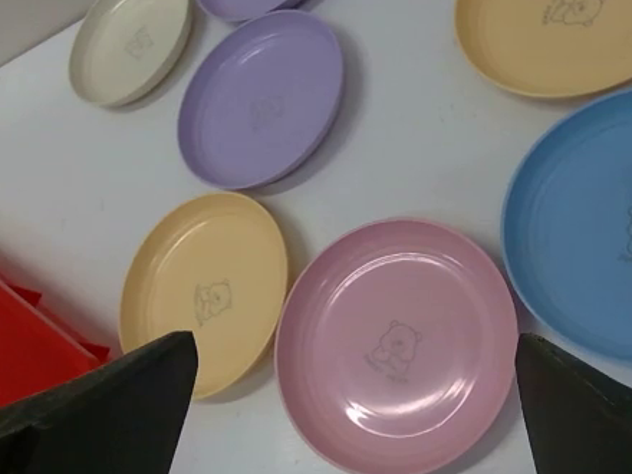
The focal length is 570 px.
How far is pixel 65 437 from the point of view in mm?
91

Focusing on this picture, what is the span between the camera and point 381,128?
20.46 inches

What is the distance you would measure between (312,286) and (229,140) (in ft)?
0.70

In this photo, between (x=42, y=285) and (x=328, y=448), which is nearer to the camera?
(x=328, y=448)

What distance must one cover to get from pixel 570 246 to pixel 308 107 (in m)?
0.30

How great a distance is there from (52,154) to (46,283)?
0.18 meters

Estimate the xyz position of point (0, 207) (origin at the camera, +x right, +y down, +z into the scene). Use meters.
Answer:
(-0.417, -0.037, 0.796)

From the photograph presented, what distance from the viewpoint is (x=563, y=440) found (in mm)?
105

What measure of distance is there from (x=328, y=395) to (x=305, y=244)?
13.9 centimetres

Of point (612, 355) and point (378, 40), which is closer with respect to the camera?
point (612, 355)

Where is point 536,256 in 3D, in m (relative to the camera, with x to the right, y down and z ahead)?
(0.163, 0.014, 0.402)

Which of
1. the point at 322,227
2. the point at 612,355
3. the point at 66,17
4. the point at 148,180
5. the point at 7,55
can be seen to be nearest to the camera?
the point at 612,355

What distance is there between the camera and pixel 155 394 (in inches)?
4.94

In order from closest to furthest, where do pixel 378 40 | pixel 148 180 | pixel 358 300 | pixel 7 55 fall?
1. pixel 358 300
2. pixel 378 40
3. pixel 148 180
4. pixel 7 55

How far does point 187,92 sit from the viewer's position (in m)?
0.64

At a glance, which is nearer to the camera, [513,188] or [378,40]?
[513,188]

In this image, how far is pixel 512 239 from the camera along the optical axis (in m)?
0.40

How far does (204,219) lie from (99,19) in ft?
1.26

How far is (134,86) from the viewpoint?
0.73 meters

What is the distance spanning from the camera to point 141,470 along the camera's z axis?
0.387 ft

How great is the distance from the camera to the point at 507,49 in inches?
18.69

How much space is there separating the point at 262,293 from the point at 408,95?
22.5cm

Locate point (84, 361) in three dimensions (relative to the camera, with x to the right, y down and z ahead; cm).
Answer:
(-21.0, 11.4, 52.9)
